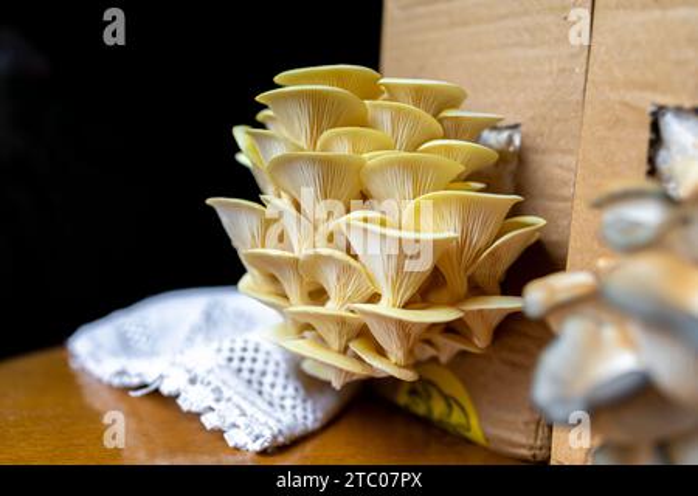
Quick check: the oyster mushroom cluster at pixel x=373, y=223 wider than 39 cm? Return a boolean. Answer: False
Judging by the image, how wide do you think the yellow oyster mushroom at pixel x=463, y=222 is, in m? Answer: roughly 0.058 m
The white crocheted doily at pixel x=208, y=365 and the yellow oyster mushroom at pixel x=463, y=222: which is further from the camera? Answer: The white crocheted doily is farther.
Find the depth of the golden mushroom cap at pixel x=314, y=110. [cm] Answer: I'd say 48.6 cm.
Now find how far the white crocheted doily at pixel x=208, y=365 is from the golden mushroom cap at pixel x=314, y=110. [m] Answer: approx 0.184 m
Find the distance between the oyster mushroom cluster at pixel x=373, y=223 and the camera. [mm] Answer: Close to 455 mm.
